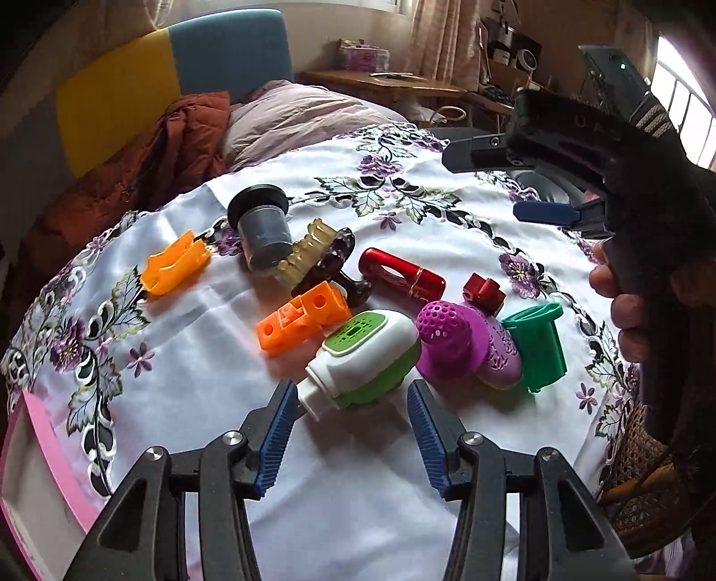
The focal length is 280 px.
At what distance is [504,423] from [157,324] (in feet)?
0.903

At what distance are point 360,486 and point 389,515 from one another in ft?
0.085

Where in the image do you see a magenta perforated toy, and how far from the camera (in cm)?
(452,340), 15.6 cm

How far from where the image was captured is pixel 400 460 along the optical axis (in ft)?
0.486

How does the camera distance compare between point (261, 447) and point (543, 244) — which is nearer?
point (261, 447)

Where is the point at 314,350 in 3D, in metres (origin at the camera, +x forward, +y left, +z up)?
(0.188, 0.026, -0.026)

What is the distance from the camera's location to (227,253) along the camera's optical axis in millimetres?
233

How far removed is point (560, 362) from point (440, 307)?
0.109 meters

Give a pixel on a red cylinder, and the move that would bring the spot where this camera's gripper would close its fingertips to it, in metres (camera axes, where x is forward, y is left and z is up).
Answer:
[403,273], offset (0.080, -0.040, 0.065)

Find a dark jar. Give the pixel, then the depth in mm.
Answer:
(264, 228), 199 mm

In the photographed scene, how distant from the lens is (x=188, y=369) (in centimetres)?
16.9

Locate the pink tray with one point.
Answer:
(40, 465)

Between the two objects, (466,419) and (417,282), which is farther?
(417,282)

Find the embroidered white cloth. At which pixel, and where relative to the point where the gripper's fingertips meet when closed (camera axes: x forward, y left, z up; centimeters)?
(188, 358), offset (4.3, 11.9, 0.1)

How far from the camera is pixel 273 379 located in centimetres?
17.4

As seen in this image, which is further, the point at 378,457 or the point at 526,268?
the point at 526,268

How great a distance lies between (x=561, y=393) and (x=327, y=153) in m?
0.406

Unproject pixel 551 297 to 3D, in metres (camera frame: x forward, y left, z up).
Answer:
(0.229, -0.205, 0.015)

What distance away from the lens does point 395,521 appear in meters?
0.125

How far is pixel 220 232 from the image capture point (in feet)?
0.810

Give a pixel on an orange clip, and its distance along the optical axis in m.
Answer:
(175, 264), 0.193 m

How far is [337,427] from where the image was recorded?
0.159 metres

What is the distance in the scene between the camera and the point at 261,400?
165 millimetres
